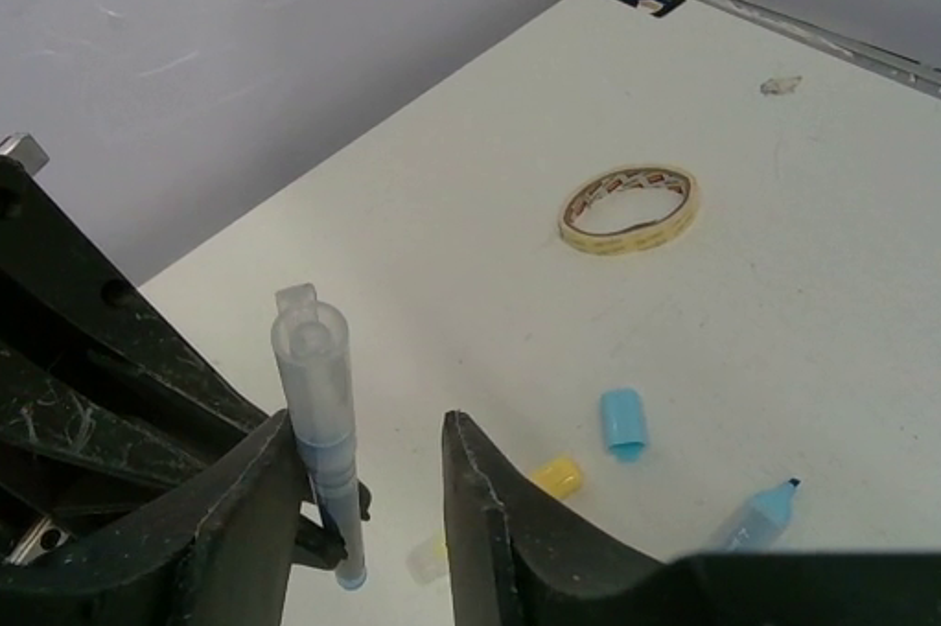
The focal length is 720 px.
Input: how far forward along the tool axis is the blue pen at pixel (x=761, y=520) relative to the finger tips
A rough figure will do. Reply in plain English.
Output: Projected onto the approach axis, the distance from the fingertips to the blue pen at pixel (x=761, y=520) comes to 10 cm.
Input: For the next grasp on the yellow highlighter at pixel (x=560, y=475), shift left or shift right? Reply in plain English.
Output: The yellow highlighter at pixel (x=560, y=475) lies to the gripper's right.
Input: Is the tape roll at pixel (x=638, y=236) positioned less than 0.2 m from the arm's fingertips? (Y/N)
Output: N.
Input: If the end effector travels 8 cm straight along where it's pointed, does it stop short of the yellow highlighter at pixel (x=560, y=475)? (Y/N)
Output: Y.
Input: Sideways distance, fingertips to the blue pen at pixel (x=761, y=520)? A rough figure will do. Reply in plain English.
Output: Lining my fingers up with the blue pen at pixel (x=761, y=520) takes a sideways move of 20 cm right.
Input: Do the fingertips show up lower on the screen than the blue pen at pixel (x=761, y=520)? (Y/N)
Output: N.
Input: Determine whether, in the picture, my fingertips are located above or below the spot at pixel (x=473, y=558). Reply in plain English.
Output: In the picture, the fingertips are above the spot at pixel (x=473, y=558).
